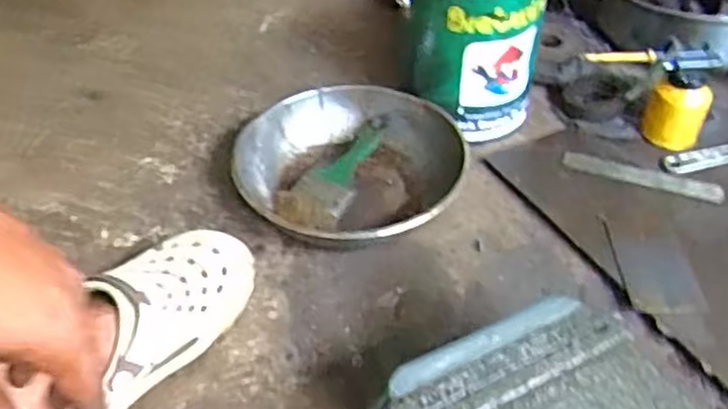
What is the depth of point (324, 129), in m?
0.75
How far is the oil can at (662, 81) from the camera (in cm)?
81.3
